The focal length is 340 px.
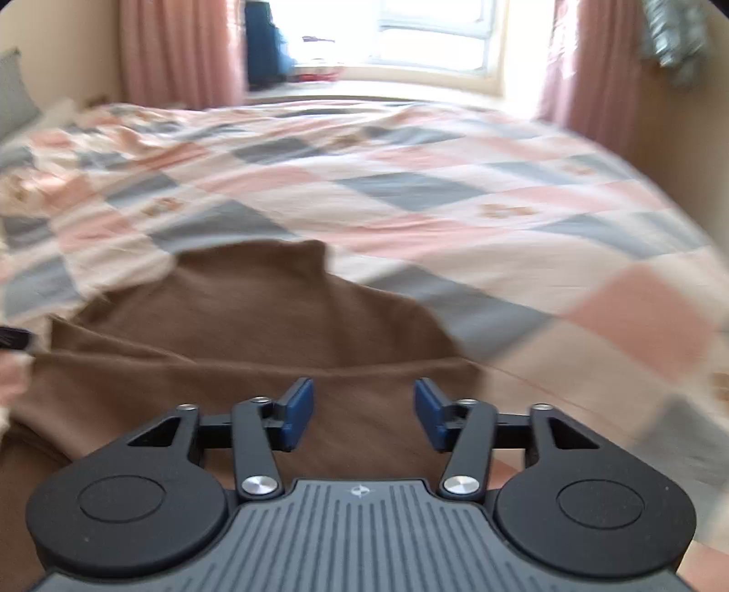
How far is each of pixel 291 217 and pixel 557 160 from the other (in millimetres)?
598

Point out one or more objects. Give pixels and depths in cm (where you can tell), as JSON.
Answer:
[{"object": "bright window", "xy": [433, 36]}, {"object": "grey pillow", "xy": [14, 91]}, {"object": "checked bedspread", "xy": [455, 205], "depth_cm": 42.4}, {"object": "brown turtleneck sweater", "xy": [250, 318], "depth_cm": 26.1}]

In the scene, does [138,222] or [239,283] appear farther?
[138,222]

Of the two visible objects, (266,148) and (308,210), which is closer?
(308,210)

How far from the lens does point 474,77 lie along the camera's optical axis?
70.71 inches

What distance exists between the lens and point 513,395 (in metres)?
0.217

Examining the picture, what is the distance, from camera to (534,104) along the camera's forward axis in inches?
54.17

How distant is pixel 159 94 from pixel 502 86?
82.39 inches

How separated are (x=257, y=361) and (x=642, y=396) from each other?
300 millimetres

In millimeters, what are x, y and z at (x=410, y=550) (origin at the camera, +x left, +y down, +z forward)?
(-7, 36, 42)

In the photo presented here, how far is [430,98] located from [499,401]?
5.578 ft

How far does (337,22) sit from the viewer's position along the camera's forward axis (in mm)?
1566

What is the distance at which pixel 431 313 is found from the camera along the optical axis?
26.7cm

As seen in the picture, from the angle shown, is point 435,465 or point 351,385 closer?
point 435,465

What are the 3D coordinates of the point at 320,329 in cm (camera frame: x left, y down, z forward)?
(3.2, 1.6, 25.5)

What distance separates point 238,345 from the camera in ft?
0.798

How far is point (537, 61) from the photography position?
123.5 centimetres

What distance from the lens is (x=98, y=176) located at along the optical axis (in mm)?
540
